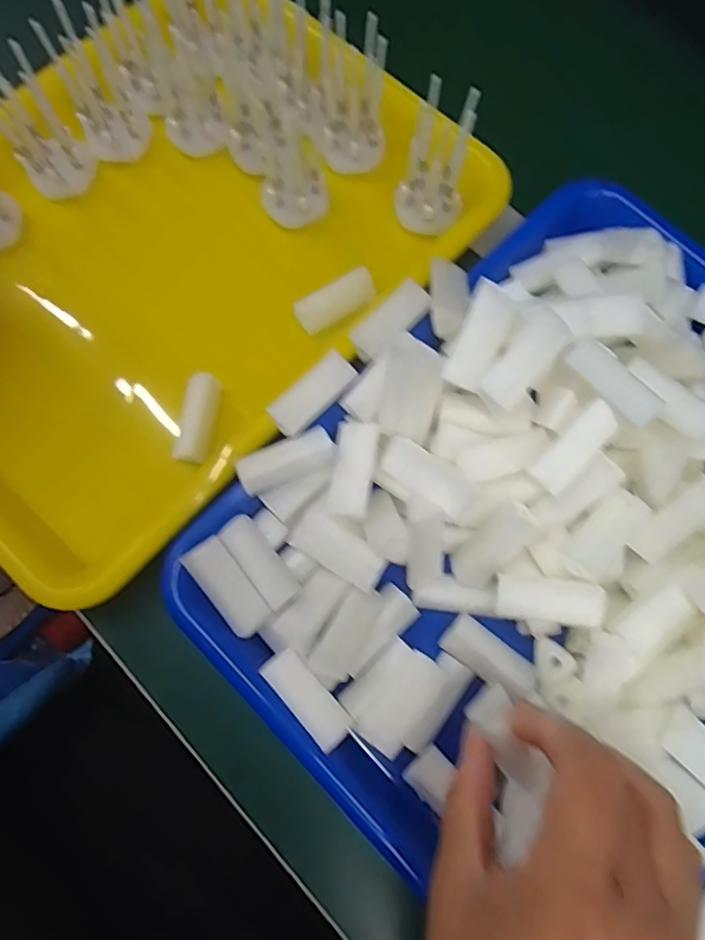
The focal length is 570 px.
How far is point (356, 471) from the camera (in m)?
0.27
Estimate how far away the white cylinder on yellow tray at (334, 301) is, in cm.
31.9
